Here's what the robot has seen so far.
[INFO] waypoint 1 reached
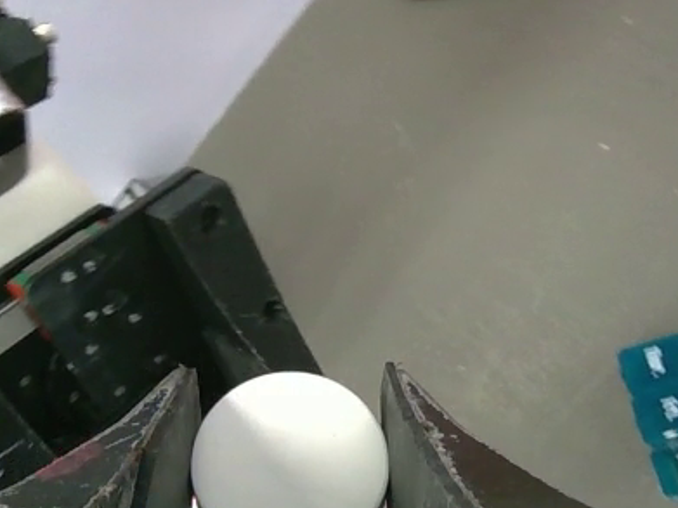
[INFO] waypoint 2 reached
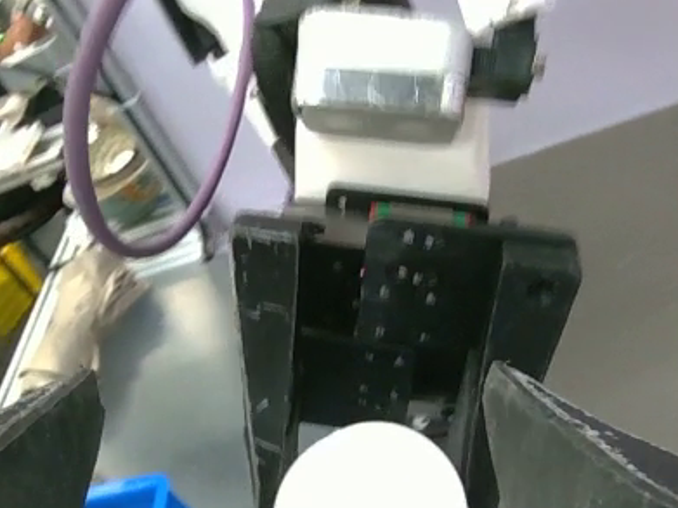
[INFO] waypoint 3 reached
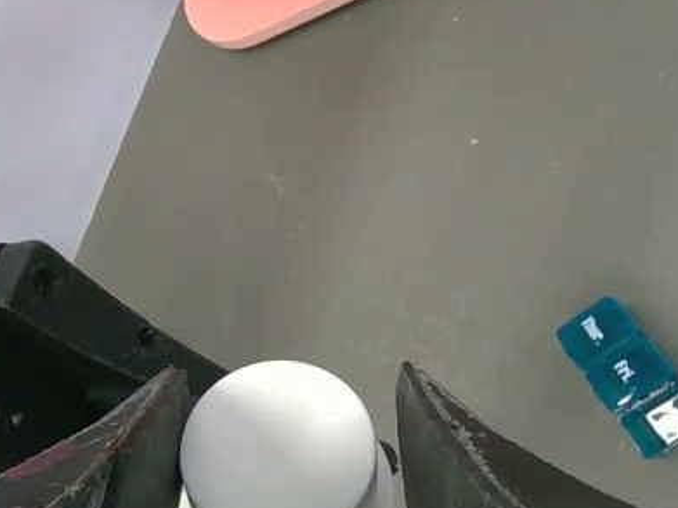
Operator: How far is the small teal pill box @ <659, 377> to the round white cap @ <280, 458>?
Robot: 0.301 metres
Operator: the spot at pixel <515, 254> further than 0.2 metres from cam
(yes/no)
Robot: yes
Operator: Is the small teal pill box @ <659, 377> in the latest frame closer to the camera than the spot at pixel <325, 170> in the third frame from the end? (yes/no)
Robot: yes
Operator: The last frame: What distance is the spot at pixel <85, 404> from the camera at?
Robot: 0.189 metres
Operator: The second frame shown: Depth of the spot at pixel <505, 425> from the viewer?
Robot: 0.137 metres
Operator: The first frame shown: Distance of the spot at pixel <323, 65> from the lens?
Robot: 0.705 metres
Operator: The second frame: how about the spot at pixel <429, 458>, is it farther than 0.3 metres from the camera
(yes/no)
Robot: no
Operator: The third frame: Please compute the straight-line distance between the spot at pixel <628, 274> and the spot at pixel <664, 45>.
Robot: 0.150 metres
